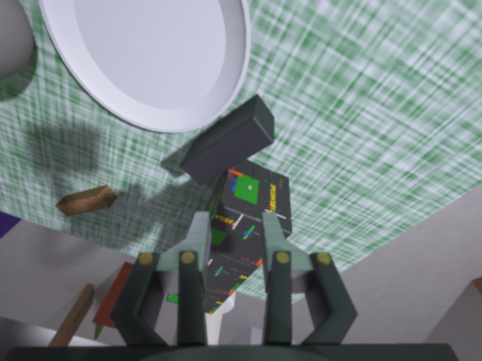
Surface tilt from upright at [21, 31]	12°
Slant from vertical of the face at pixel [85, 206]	90°
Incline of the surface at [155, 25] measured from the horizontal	0°
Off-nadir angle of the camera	40°
